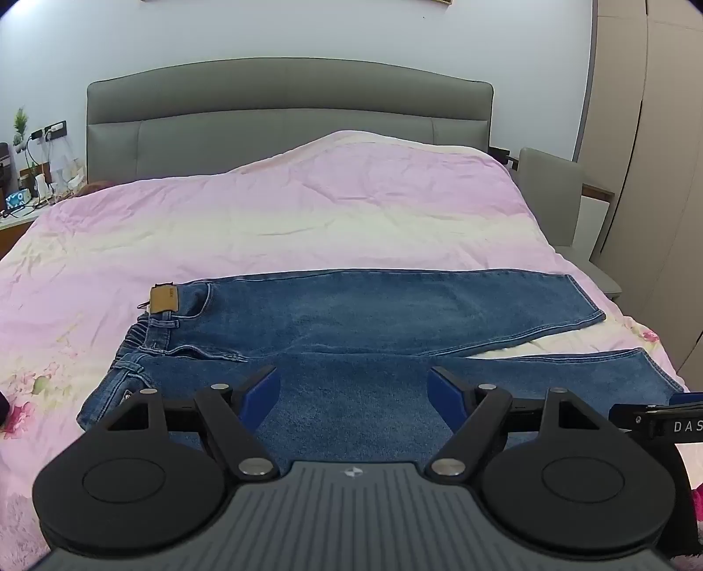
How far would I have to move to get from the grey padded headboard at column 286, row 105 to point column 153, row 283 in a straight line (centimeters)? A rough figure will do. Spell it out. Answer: One hundred four centimetres.
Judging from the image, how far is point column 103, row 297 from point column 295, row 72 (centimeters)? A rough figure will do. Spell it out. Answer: One hundred nineteen centimetres.
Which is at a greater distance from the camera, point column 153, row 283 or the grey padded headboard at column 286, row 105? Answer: The grey padded headboard at column 286, row 105.
